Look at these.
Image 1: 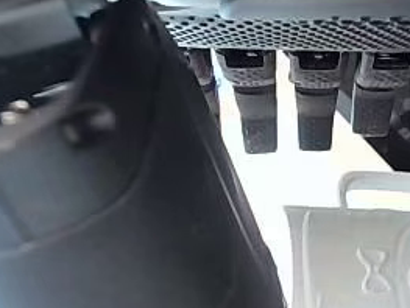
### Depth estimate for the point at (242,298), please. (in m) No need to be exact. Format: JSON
{"answer_m": 0.08}

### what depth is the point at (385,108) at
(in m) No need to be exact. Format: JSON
{"answer_m": 0.16}

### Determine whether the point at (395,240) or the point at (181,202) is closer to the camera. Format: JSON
{"answer": "point at (181,202)"}

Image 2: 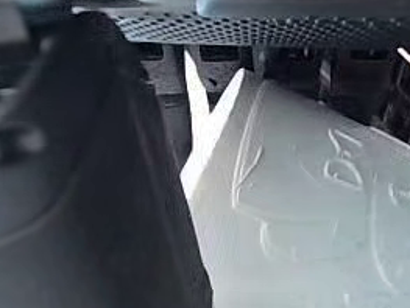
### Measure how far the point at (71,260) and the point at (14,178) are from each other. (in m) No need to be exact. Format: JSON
{"answer_m": 0.01}

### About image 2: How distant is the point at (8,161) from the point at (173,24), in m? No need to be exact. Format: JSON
{"answer_m": 0.03}

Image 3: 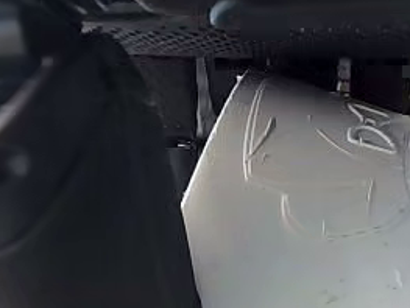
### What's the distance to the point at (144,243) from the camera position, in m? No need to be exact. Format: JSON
{"answer_m": 0.06}

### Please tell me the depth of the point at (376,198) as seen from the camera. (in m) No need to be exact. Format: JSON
{"answer_m": 0.08}

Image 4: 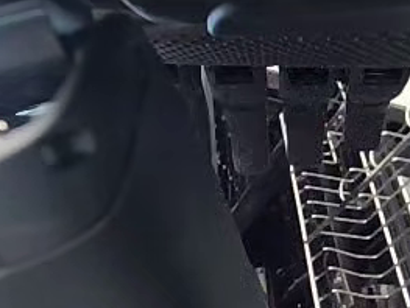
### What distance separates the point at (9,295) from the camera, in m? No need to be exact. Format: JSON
{"answer_m": 0.06}

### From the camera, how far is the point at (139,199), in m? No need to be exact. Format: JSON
{"answer_m": 0.06}

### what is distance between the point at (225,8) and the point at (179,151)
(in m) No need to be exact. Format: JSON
{"answer_m": 0.02}

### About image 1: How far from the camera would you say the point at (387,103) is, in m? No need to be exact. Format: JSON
{"answer_m": 0.15}

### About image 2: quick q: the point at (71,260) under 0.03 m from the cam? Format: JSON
{"answer": false}

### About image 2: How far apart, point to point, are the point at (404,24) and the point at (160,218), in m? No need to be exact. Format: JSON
{"answer_m": 0.04}

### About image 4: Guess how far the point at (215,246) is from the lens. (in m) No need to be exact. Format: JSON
{"answer_m": 0.08}

